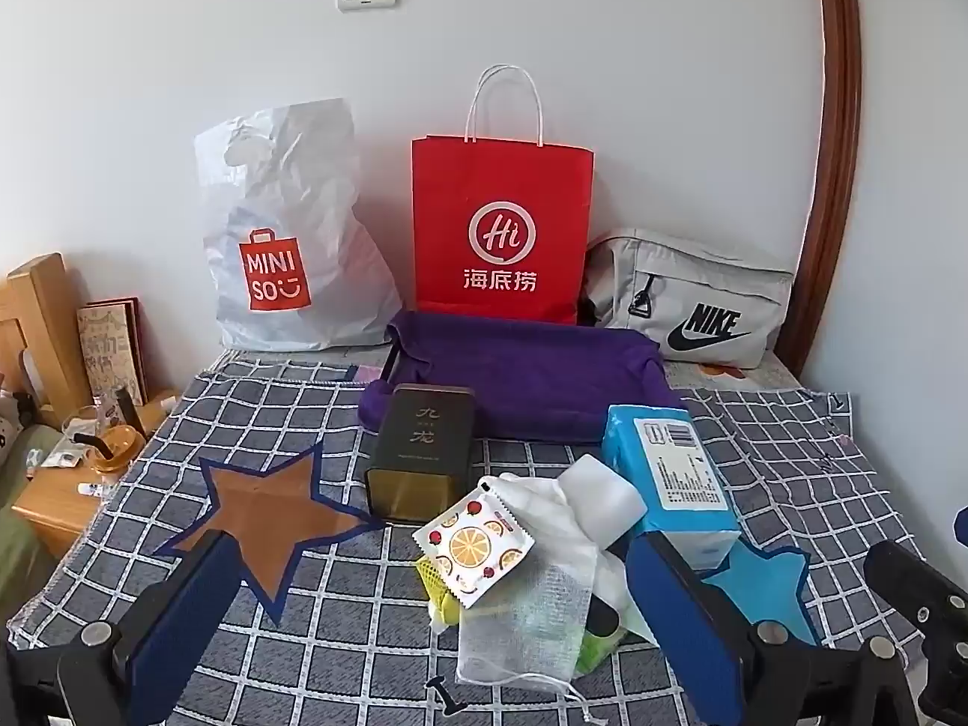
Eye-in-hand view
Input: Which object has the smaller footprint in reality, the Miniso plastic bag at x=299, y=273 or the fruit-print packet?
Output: the fruit-print packet
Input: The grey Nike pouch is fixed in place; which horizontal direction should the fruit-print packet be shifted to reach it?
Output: right
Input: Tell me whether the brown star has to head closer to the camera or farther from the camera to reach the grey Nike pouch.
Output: farther
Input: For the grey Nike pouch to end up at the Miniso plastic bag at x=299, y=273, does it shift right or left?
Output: left
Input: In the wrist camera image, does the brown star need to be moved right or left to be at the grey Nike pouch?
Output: right
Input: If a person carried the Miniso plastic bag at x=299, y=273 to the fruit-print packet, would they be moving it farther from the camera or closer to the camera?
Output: closer
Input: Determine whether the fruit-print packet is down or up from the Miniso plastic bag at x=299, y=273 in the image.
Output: down
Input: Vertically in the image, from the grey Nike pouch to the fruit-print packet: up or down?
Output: down
